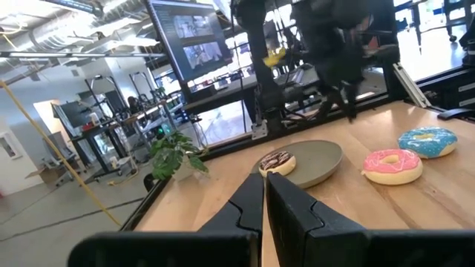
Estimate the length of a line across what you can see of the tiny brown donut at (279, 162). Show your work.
Physical span: about 8.2 cm
Edge pixels: (259, 165), (295, 162)
Apparent span = sqrt((295 - 259)^2 + (165 - 162)^2) = 36 px
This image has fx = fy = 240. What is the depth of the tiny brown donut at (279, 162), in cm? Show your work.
Distance = focal length * physical span / apparent span = 240 * 8.2 / 36 = 54.7 cm
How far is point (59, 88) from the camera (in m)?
4.084
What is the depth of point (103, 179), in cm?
381.5
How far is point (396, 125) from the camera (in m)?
0.545
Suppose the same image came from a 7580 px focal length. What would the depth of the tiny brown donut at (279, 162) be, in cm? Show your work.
Distance = focal length * physical span / apparent span = 7580 * 8.2 / 36 = 1726.6 cm
